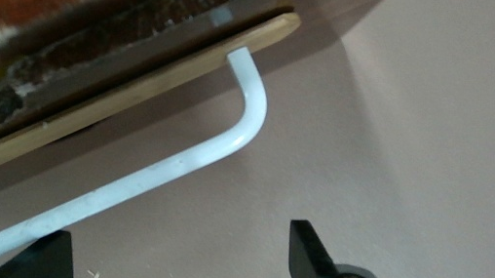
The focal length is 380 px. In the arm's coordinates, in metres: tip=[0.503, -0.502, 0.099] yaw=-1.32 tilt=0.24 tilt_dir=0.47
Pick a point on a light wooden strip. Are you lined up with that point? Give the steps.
Light wooden strip: at (33, 137)
Where the gripper would land: (196, 204)
Offset right in the picture ≈ -0.041 m
Offset up in the picture ≈ 0.044 m
Picture right, in the arm's axes = (cos(yaw), sin(yaw)) = (cos(-1.32), sin(-1.32)) = (0.248, -0.969)
Picture up, in the arm's axes = (-sin(yaw), cos(yaw)) = (0.969, 0.248)
Move = offset right · picture right + offset up · picture up = -0.041 · (0.248, -0.969) + 0.044 · (0.969, 0.248) = (0.032, 0.051) m
Goal = tip + move = (0.503, -0.502) + (0.032, 0.051) = (0.535, -0.451) m
Length of the move = √(0.032² + 0.051²) = 0.060 m
Lined up (within 0.02 m)? 0.060 ≥ 0.02, so no
